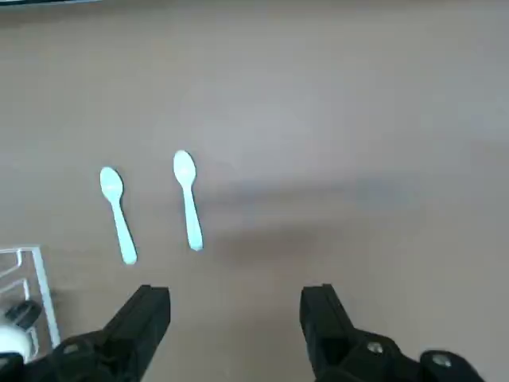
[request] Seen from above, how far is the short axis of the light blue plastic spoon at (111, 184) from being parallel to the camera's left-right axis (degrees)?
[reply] about 12°
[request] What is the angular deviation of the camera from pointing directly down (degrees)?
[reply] about 5°
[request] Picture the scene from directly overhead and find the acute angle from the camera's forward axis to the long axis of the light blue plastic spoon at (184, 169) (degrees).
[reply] about 11°
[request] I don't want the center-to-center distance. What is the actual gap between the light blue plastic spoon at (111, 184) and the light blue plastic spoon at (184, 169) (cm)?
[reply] about 8.4 centimeters
